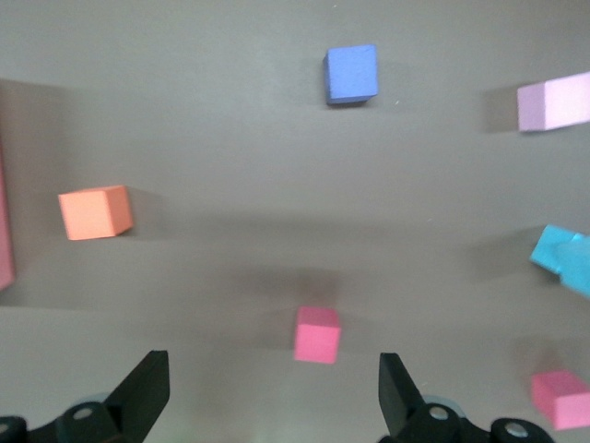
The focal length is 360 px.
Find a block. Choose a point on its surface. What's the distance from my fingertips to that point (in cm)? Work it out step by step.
Where the fingertips would meet: at (275, 360), depth ~ 16.4 cm
Block: at (97, 212), depth ~ 46.7 cm
Forward = object depth - fingertip depth = 46.7 - 16.4 = 30.3 cm
Right of the fingertips ~ -25.4 cm
Down from the fingertips ~ -7.9 cm
Straight-line distance = sqrt(forward**2 + right**2 + down**2) = sqrt(30.3**2 + (-25.4)**2 + (-7.9)**2) = 40.3 cm
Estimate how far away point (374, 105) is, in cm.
50.4
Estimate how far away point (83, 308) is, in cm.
56.2
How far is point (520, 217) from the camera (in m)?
0.543
